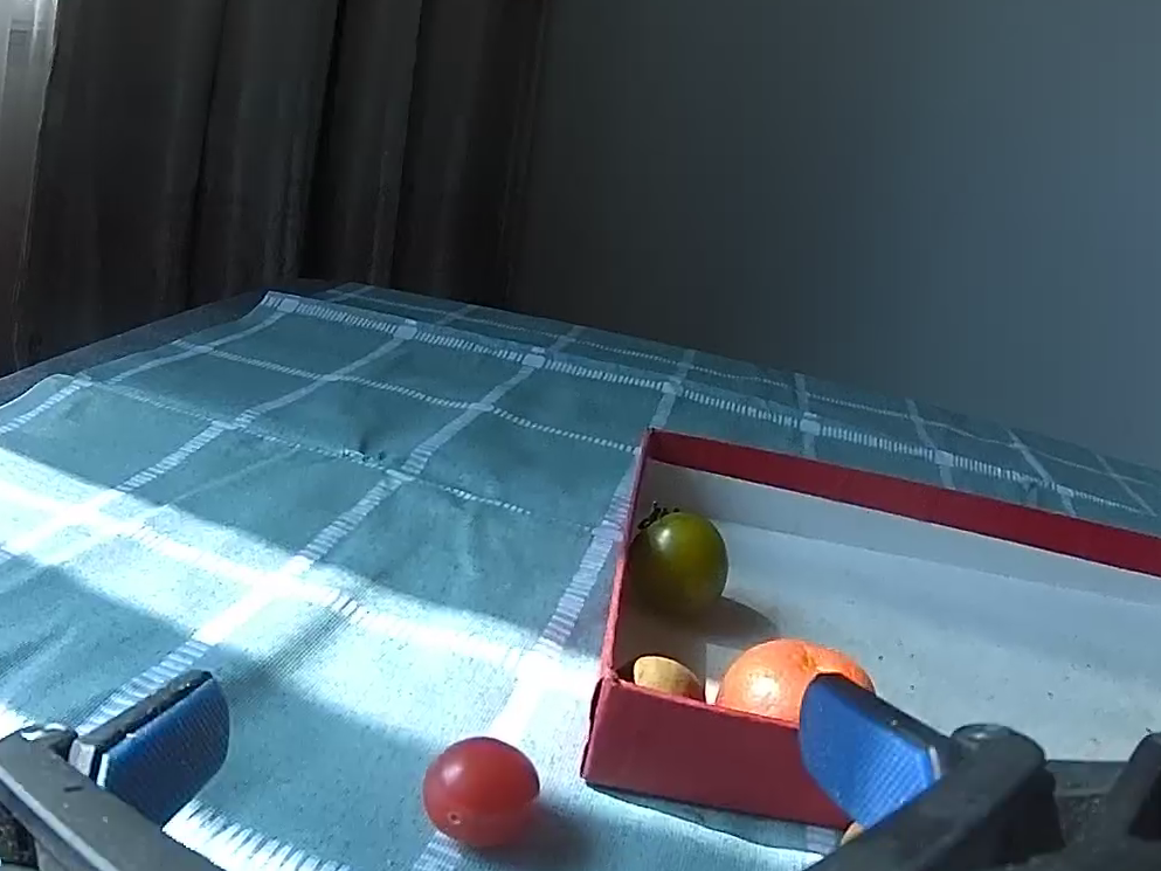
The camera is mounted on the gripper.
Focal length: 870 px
Rebuilding this photo as paper cutout layers, should the red cherry tomato @ (482, 788) be placed behind the green tomato @ (677, 555)?
Answer: No
With scissors working down from the picture's top, which of the green tomato @ (677, 555) or the red cherry tomato @ (482, 788) do they reach first?
Answer: The green tomato
To push the green tomato @ (677, 555) toward the red cherry tomato @ (482, 788), should I put my hand on the right or left side of the green tomato @ (677, 555), as seen from the camera?
Answer: Right
